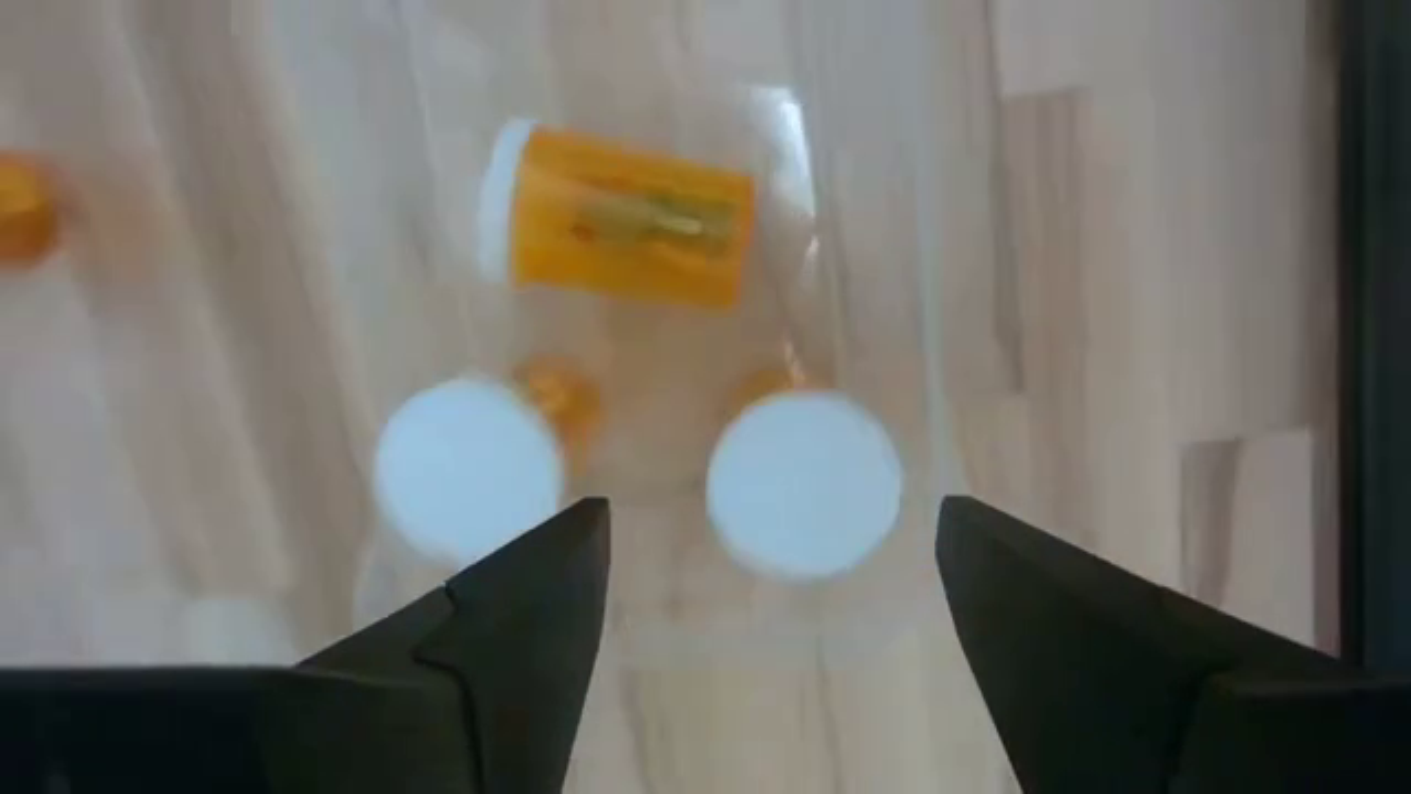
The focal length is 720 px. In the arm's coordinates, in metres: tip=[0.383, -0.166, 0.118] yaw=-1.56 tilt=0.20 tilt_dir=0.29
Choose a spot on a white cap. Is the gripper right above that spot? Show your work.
White cap: pixel (805, 464)
Where the gripper would land: (769, 440)
Offset right in the picture: about 0.008 m
Offset up in the picture: about -0.005 m
Picture right, in the arm's axes = (cos(yaw), sin(yaw)) = (cos(-1.56), sin(-1.56)) = (0.011, -1.000)
Picture up, in the arm's axes = (-sin(yaw), cos(yaw)) = (1.000, 0.011)
Move = offset right * picture right + offset up * picture up = 0.008 * (0.011, -1.000) + (-0.005) * (1.000, 0.011) = (-0.005, -0.008) m
Goal = tip + move = (0.383, -0.166) + (-0.005, -0.008) = (0.378, -0.174) m
Distance to move = sqrt((-0.005)^2 + (-0.008)^2) = 0.009 m
Lined up (within 0.02 m)? 0.009 < 0.02, so yes
